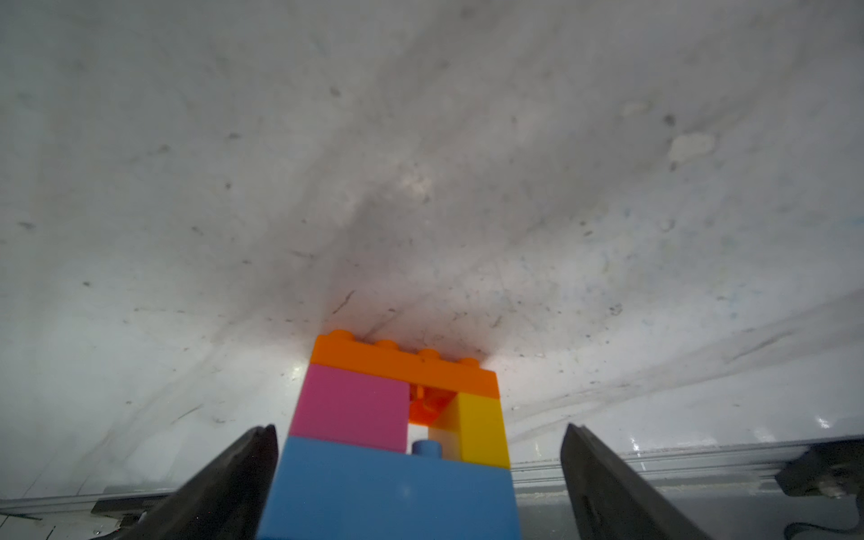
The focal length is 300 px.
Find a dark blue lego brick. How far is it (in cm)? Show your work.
Location: (343, 492)
Edges: (271, 488), (513, 488)
Apparent size = 513 - 271 = 242 px
Actual size ≈ 6.4 cm
Depth = focal length * actual size / apparent size = 300 * 6.4 / 242 = 7.9 cm
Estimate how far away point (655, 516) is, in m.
0.062
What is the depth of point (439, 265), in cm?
8.3
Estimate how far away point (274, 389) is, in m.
0.136
